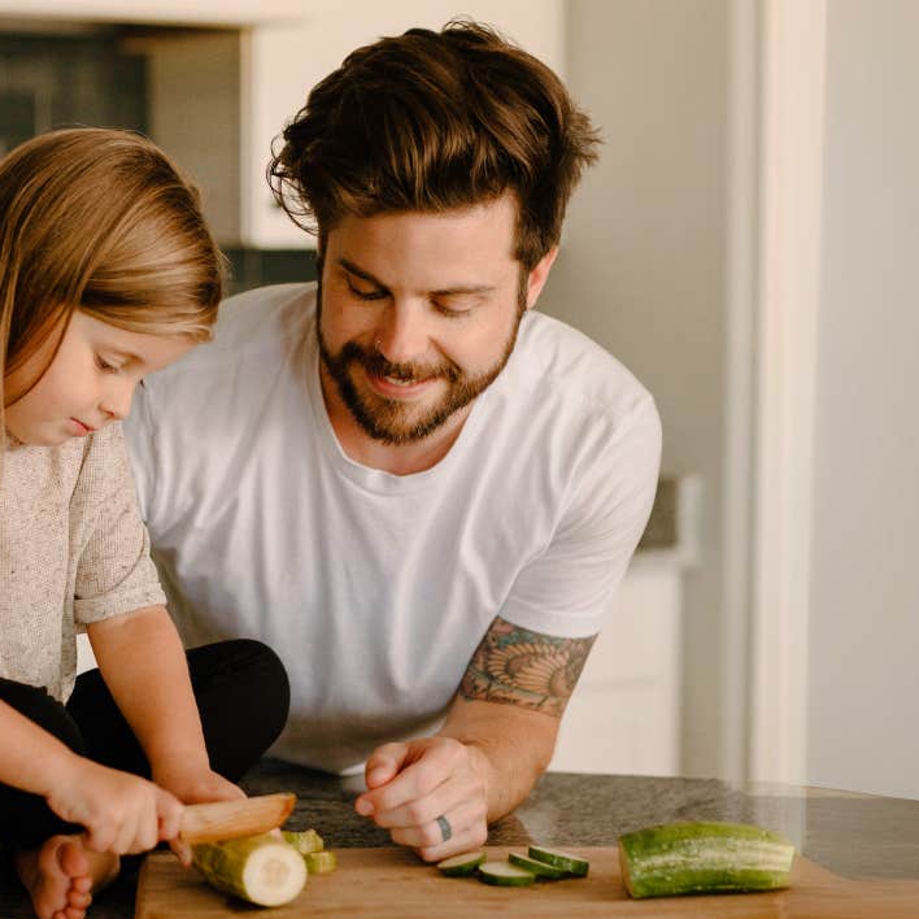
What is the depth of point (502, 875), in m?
1.415
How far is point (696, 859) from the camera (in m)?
1.376
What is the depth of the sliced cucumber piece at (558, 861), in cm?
142.9
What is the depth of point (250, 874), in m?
1.322
